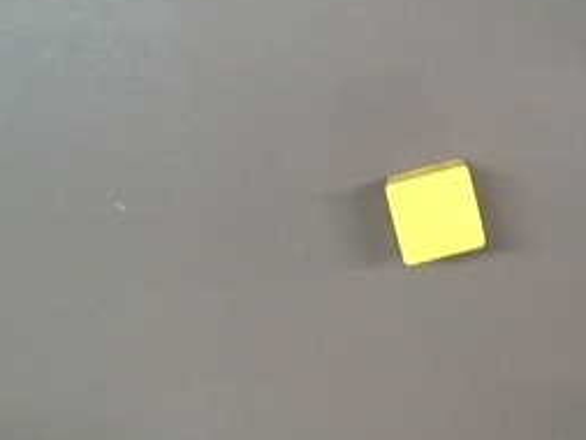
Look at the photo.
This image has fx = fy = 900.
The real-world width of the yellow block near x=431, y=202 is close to 48 mm.
